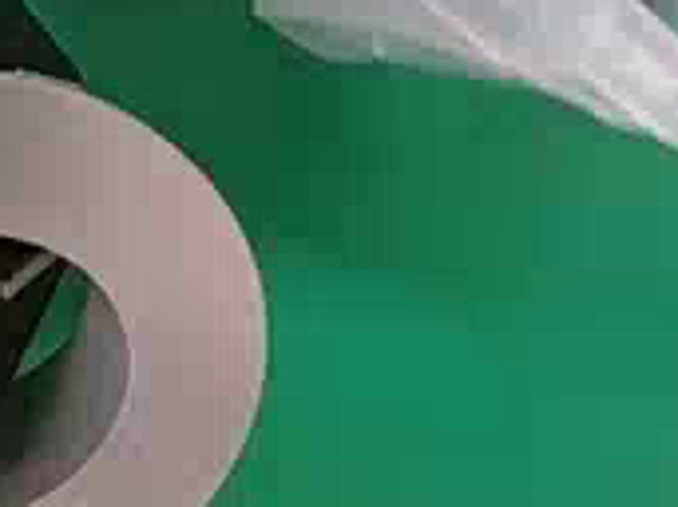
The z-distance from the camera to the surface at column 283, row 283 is 26.4 centimeters.
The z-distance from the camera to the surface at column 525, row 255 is 30.7 centimeters.
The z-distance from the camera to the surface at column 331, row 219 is 26.6 centimeters.
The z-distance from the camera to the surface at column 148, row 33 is 22.6 centimeters.
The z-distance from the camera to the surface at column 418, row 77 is 26.6 centimeters.
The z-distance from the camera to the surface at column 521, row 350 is 31.8 centimeters.
